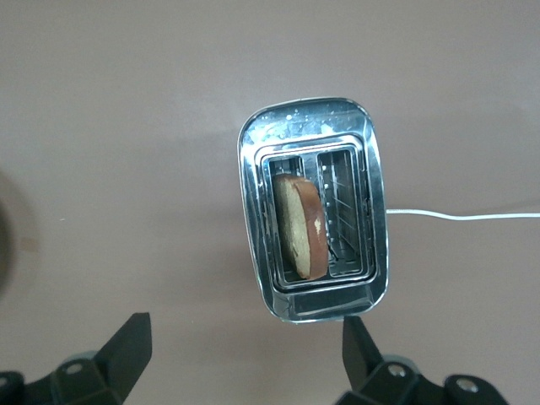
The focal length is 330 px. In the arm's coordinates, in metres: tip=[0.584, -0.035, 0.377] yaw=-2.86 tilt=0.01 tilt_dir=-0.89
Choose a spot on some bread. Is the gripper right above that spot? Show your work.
Bread: at (299, 207)
Where the gripper would land: (261, 238)
Offset right in the image ≈ 0.038 m
Offset up in the image ≈ 0.039 m
Image right, in the arm's axes = (cos(yaw), sin(yaw)) = (cos(-2.86), sin(-2.86)) = (-0.961, -0.278)
Image up, in the arm's axes = (-sin(yaw), cos(yaw)) = (0.278, -0.961)
Move = offset right · image right + offset up · image up = 0.038 · (-0.961, -0.278) + 0.039 · (0.278, -0.961) = (-0.026, -0.048) m
Target = tip + move = (0.584, -0.035) + (-0.026, -0.048) = (0.558, -0.083) m
Length of the move = √((-0.026)² + (-0.048)²) = 0.055 m
Lined up (within 0.02 m)? 0.055 ≥ 0.02, so no
